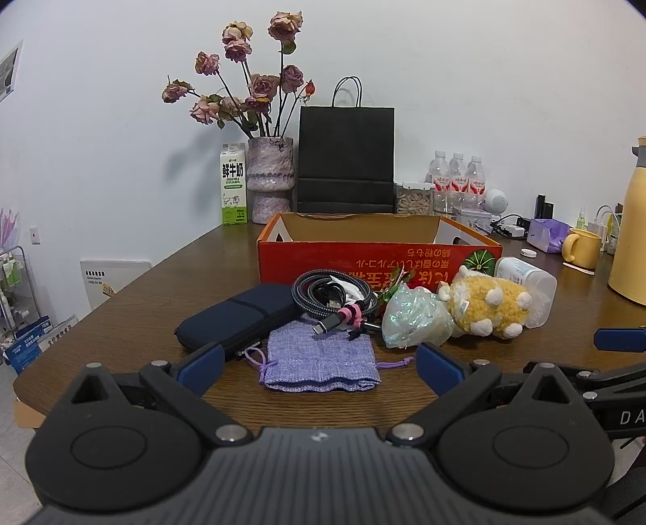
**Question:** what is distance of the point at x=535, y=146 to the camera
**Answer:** The camera is separated from the point at x=535, y=146 by 30.8 in.

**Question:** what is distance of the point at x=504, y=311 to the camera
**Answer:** The camera is separated from the point at x=504, y=311 by 10.0 in.

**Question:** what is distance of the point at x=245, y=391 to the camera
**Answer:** The camera is separated from the point at x=245, y=391 by 8.5 in.

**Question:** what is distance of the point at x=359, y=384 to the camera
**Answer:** The camera is separated from the point at x=359, y=384 by 8.6 in.

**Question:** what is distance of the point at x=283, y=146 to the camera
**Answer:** The camera is separated from the point at x=283, y=146 by 29.8 in.

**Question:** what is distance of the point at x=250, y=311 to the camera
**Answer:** The camera is separated from the point at x=250, y=311 by 11.2 in.

